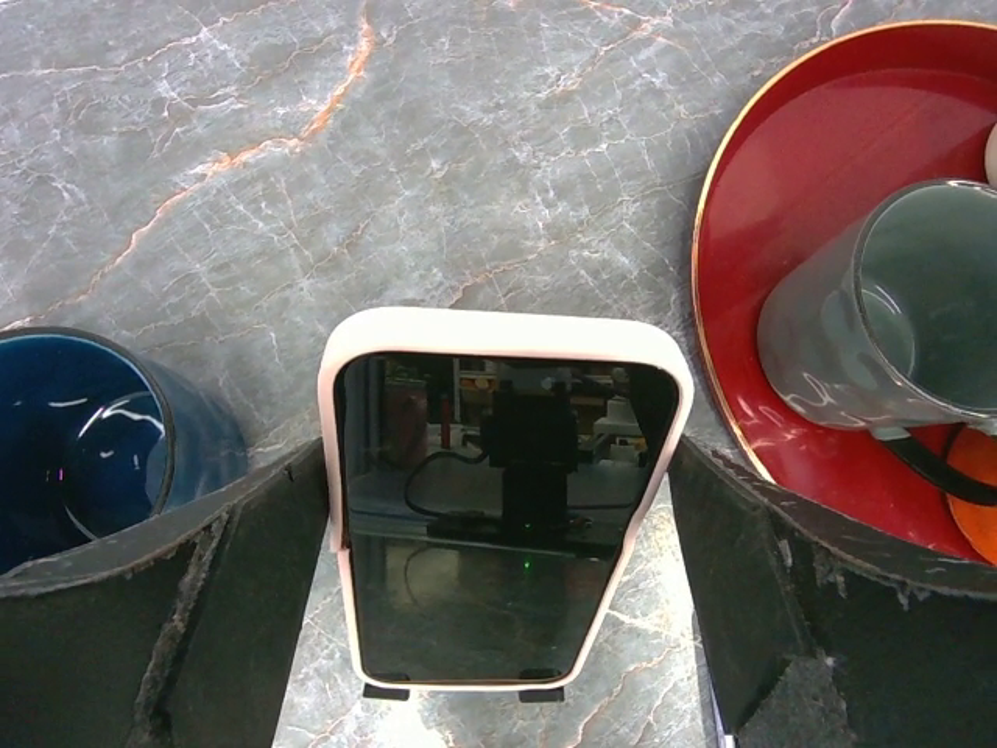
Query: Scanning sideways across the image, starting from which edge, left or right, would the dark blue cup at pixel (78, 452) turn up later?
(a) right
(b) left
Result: (a)
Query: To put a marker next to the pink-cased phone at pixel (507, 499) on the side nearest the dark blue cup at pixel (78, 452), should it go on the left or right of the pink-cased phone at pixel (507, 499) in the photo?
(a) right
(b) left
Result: (b)
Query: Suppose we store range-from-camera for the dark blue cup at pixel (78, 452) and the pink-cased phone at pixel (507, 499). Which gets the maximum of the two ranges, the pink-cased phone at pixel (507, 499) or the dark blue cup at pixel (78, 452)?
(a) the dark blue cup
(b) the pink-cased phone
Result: (a)
